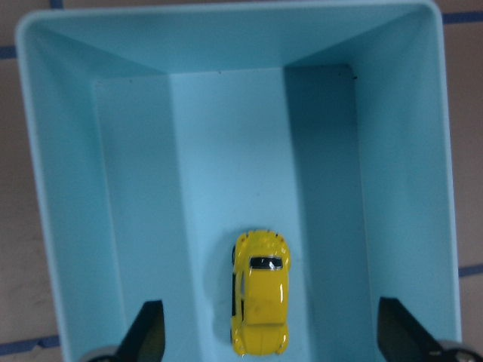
What's the fingertip-to-target distance if the target is the yellow beetle car at pixel <260, 256>? A rough figure will do.
=> 108 millimeters
